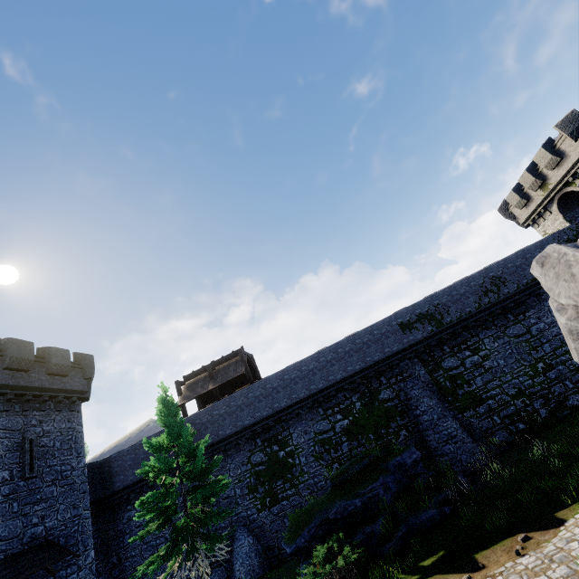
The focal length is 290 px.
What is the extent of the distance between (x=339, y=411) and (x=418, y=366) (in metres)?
6.40

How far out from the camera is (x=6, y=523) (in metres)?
13.6

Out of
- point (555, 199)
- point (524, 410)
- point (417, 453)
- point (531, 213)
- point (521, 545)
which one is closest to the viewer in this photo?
point (521, 545)

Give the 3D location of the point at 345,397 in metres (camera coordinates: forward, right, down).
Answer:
(20.78, 3.99, 7.76)

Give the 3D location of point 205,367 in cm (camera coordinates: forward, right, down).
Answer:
(2577, -745, 696)

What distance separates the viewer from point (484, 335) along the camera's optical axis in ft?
66.8

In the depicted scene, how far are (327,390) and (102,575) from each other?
63.0 ft

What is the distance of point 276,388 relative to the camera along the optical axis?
2159cm

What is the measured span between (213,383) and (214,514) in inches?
431

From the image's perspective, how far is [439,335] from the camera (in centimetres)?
2067

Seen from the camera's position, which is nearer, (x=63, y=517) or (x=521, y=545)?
(x=521, y=545)

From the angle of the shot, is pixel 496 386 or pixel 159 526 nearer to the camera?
pixel 159 526

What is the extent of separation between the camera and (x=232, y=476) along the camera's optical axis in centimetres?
2042

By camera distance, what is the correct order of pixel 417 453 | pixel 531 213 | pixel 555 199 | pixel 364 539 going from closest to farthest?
pixel 364 539 < pixel 417 453 < pixel 555 199 < pixel 531 213

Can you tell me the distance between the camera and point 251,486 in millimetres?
19938

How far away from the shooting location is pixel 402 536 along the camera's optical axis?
12125 mm

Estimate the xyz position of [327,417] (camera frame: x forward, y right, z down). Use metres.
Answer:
(20.55, 2.66, 9.09)

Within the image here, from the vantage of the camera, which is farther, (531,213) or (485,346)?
(531,213)

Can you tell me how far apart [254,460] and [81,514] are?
1034 centimetres

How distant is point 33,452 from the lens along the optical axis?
52.4 feet

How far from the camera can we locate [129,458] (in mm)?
21984

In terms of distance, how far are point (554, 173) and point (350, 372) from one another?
23.8m

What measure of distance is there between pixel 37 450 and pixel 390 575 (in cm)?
1878
